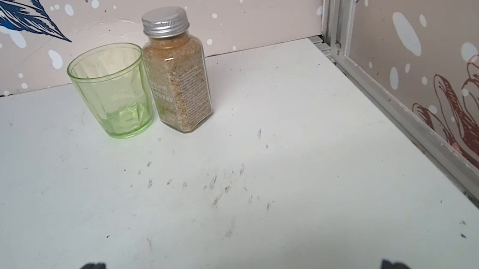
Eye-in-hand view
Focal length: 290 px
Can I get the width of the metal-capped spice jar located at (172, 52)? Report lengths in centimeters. roughly 5.8 cm
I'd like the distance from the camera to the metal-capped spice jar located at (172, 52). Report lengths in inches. Looks like 10.7 in.
